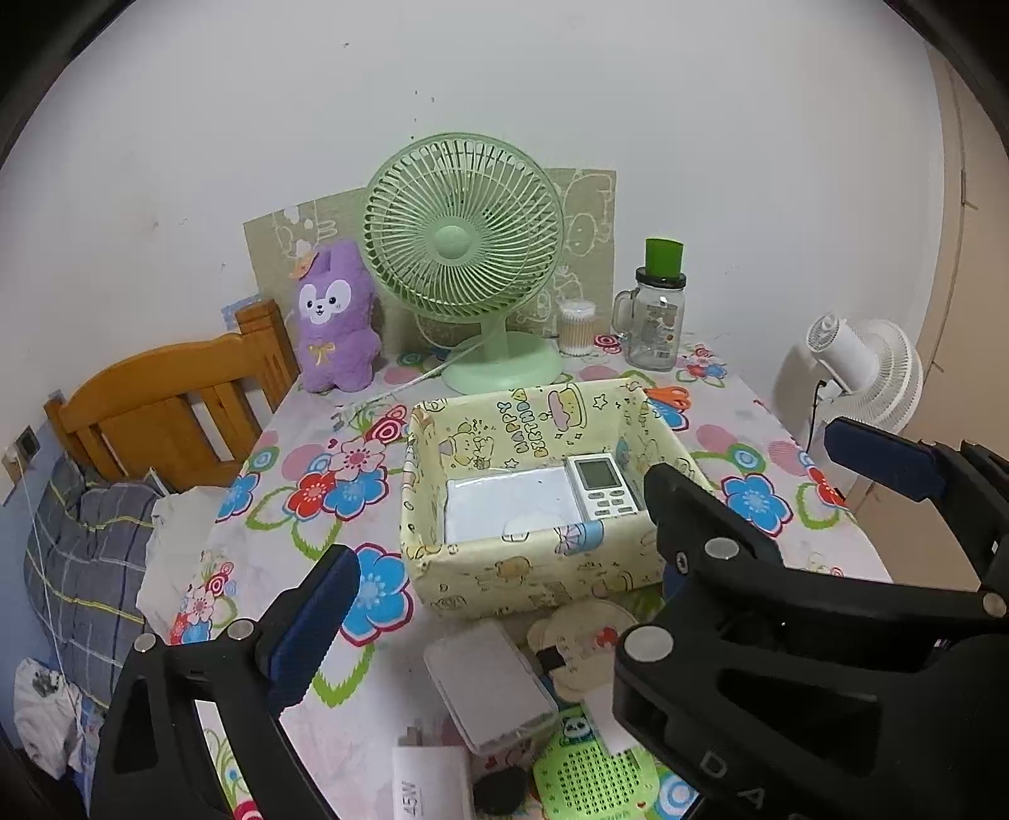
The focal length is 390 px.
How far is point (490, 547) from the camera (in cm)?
20.5
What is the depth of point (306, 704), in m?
0.21
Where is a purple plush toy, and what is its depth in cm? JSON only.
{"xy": [335, 316], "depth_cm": 48.7}
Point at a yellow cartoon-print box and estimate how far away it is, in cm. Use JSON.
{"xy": [505, 581], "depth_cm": 22.8}
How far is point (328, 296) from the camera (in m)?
0.48
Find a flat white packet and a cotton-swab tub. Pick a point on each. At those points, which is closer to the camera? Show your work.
Flat white packet: at (505, 505), depth: about 34.6 cm
Cotton-swab tub: at (576, 325), depth: about 55.1 cm
Comparison: 34.6 < 55.1
Closer: flat white packet
